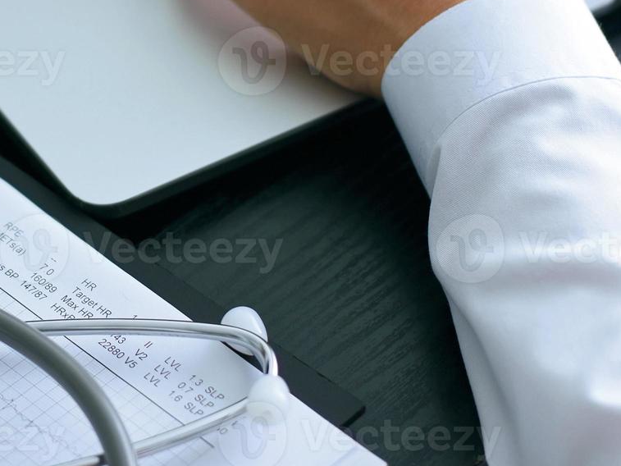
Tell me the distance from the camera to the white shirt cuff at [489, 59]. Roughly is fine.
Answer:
55 centimeters.
